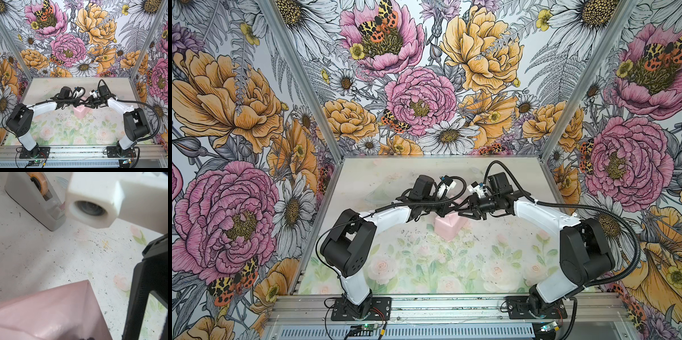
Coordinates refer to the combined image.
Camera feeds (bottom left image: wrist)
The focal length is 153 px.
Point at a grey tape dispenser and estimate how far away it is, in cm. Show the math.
Position in the image: (35, 194)
Endpoints: (24, 208), (49, 181)
Size in the image = √((49 − 24)² + (208 − 181)²) = 37 px
Physical size ≈ 6.5 cm
Distance = focal length × physical size ÷ size in the image = 153 × 6.5 ÷ 37 = 26.9 cm
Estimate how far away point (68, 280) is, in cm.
26.7
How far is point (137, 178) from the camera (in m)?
0.08
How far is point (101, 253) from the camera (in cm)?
33.8
